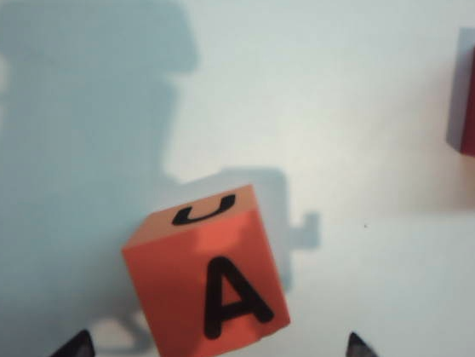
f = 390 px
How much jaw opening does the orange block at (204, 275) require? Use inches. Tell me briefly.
Edge to edge, the orange block at (204, 275) spans 2 inches.
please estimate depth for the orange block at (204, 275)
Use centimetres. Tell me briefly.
Relative to the camera, the orange block at (204, 275) sits at a depth of 14 centimetres.
